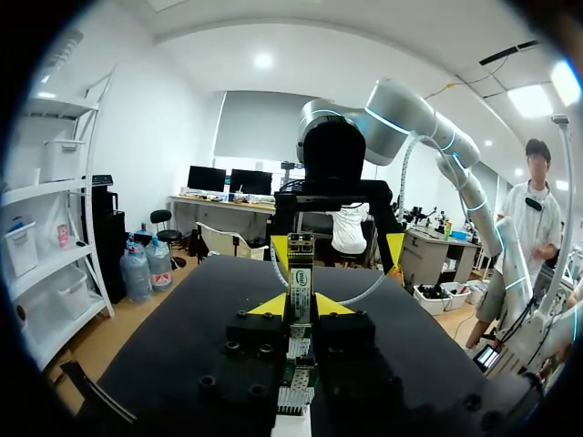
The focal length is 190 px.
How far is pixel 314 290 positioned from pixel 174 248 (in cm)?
253.7

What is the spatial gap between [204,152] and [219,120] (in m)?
0.60

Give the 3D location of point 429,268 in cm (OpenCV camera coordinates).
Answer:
(135.3, 47.6, 164.3)

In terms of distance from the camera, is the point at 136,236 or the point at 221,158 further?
the point at 221,158

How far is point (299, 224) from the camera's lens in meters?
2.49

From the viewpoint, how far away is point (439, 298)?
145.8 cm

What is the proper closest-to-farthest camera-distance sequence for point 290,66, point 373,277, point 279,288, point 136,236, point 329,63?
point 279,288, point 373,277, point 136,236, point 329,63, point 290,66

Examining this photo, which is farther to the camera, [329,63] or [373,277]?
[329,63]

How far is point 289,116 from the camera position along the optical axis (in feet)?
8.87

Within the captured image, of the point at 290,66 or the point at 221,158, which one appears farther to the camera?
the point at 221,158

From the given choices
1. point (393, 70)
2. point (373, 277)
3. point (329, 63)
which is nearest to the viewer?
point (373, 277)

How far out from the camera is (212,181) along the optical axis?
2600mm

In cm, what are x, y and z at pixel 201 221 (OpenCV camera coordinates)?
(-166.1, -1.8, 293.2)

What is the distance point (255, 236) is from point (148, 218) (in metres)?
1.66

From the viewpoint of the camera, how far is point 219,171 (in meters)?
2.61

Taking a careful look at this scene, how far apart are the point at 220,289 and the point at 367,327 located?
1.539 ft

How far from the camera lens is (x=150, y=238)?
138.9 cm

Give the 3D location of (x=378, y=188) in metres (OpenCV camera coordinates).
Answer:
(0.089, -0.040, 0.205)

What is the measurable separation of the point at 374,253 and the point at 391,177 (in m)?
1.30

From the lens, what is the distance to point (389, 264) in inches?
6.25

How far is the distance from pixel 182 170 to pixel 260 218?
144.9cm

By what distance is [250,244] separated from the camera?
2.93 m

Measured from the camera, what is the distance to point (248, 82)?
226.6 centimetres
